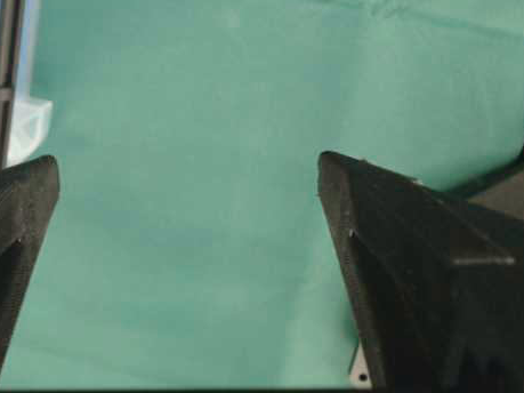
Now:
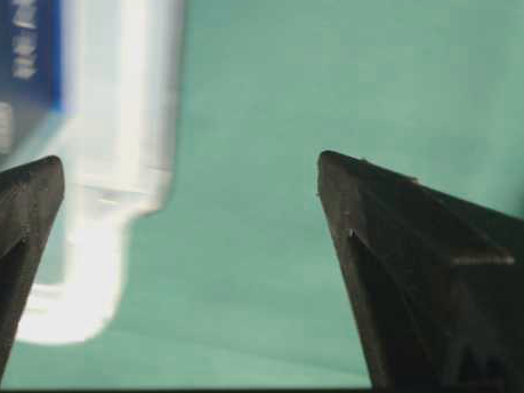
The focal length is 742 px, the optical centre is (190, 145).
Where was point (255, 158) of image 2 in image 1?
[129, 179]
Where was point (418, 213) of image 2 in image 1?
on the gripper
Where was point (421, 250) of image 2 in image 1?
on the gripper
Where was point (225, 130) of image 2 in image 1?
[103, 151]
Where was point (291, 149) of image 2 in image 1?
[163, 173]
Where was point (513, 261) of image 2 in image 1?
on the gripper
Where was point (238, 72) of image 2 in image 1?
[115, 96]
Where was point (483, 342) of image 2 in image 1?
on the gripper
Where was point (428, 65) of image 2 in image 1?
[287, 102]
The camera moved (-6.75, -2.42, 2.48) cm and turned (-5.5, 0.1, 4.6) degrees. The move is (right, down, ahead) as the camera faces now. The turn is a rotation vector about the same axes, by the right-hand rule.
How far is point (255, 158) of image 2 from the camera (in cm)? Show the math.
Same point in image 1: (129, 179)
Lens distortion: small
Corrected for the turn = (129, 179) rotated by (5.5, -0.1, -4.6) degrees = (128, 113)
Disparity in x = 128 - 255 = -127 px
Pixels from centre = 128 - 190 = -62 px
Depth = (focal length × move right - pixels from centre × move ahead) / disparity = (742 × (-6.75) - (-62) × 2.48) / (-127) = (-5008.5 - (-153.76)) / (-127) = -4854.74 / (-127) = 38.2 cm
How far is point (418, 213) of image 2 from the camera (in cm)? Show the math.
Same point in image 1: it moves with the camera, so can't triangulate
Estimated depth ≈ 11.4 cm
